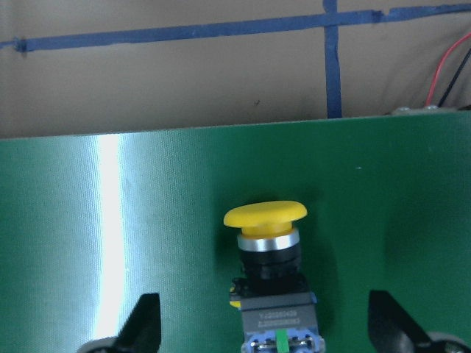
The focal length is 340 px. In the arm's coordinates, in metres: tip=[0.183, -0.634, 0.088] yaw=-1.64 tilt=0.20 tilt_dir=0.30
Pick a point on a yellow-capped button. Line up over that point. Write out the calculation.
Yellow-capped button: at (263, 220)
Spot straight below the gripper: (262, 299)
Offset right in the picture ≈ 0.001 m
Offset up in the picture ≈ 0.037 m
Picture right, in the arm's axes = (cos(yaw), sin(yaw)) = (cos(-1.64), sin(-1.64)) = (-0.069, -0.998)
Picture up, in the arm's axes = (-sin(yaw), cos(yaw)) = (0.998, -0.069)
Move = offset right * picture right + offset up * picture up = 0.001 * (-0.069, -0.998) + 0.037 * (0.998, -0.069) = (0.037, -0.004) m
Goal = tip + move = (0.183, -0.634) + (0.037, -0.004) = (0.220, -0.638) m
Distance to move = sqrt(0.037^2 + (-0.004)^2) = 0.037 m
Lined up to begin with (within 0.02 m)? 0.037 >= 0.02, so no
